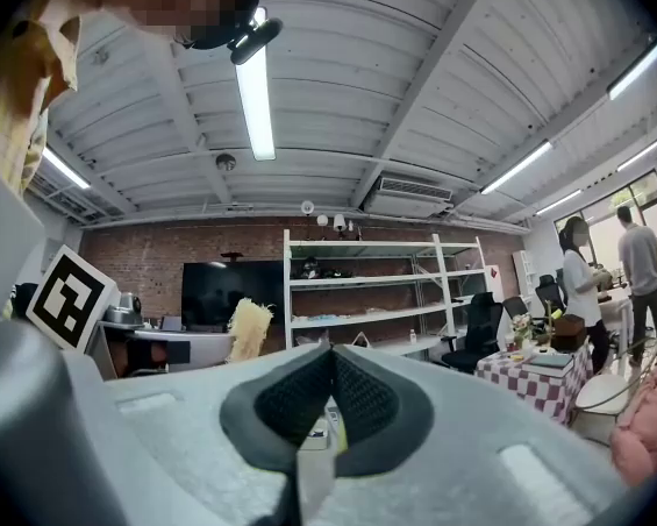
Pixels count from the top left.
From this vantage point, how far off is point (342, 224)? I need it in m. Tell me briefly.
From the viewpoint of this photo, point (342, 224) is 2.08 meters away.
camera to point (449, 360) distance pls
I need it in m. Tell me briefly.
The range from the camera to point (449, 360) is 1.58 meters.
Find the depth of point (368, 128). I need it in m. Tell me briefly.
Looking through the camera, point (368, 128) is about 1.56 meters away.
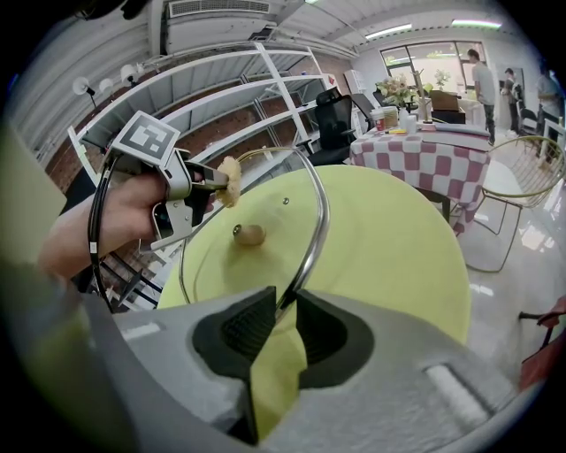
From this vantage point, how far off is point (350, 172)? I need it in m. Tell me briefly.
From the viewpoint of this photo, point (350, 172) is 0.27 meters away.
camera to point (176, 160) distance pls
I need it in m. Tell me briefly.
The range from the camera to point (176, 160) is 0.12 meters.
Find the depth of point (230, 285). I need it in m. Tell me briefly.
Looking through the camera, point (230, 285) is about 0.19 meters away.
